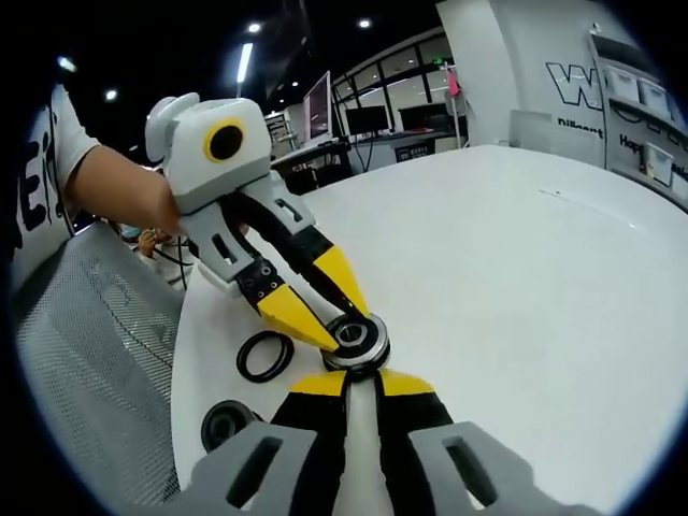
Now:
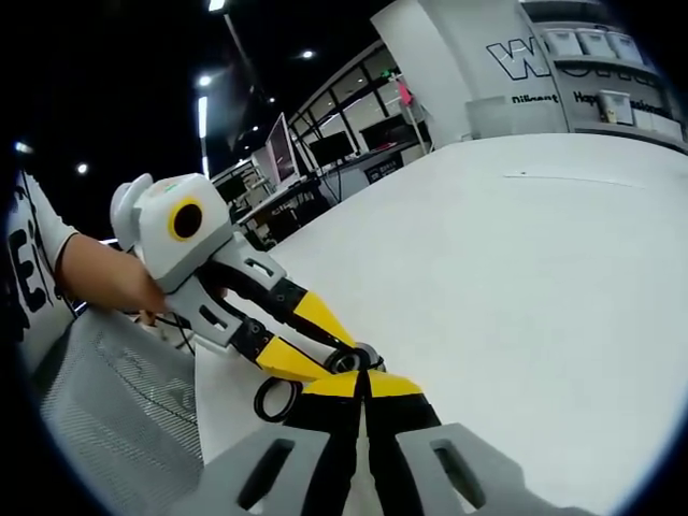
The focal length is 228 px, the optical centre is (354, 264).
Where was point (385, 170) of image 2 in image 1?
[415, 153]
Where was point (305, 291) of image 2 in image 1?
[331, 245]
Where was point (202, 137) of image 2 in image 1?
[239, 81]
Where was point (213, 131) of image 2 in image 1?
[252, 78]
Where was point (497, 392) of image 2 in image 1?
[504, 398]
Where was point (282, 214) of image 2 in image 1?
[302, 172]
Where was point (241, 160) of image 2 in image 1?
[273, 112]
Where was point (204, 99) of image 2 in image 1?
[250, 45]
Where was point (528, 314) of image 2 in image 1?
[545, 326]
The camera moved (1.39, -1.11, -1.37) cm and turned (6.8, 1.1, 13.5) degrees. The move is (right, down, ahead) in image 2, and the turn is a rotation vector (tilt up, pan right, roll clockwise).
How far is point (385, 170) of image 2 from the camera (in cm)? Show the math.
In image 1: (415, 153)
Lens distortion: too large to triangulate
Estimated depth: about 209.0 cm
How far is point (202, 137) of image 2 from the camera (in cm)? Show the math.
In image 1: (239, 81)
Lens distortion: too large to triangulate
Estimated depth: about 257.8 cm
